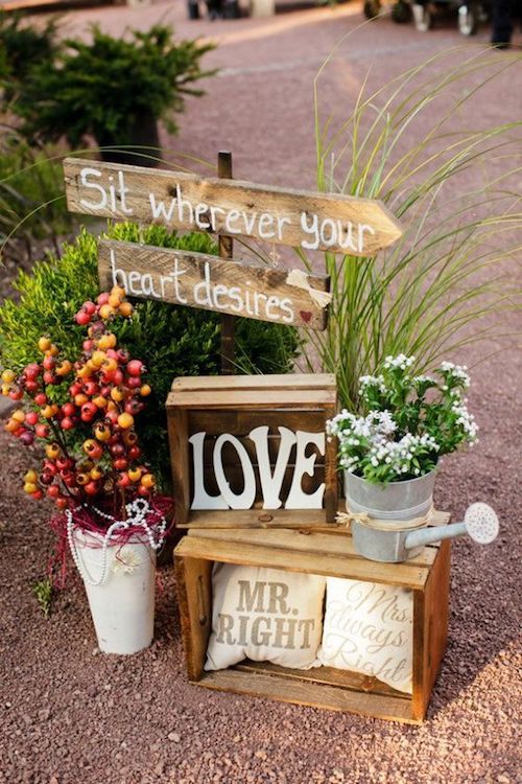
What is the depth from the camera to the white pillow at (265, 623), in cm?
267.4
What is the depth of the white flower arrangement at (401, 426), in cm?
234.8
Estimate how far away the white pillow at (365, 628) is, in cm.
257.2
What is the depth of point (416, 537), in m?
2.342
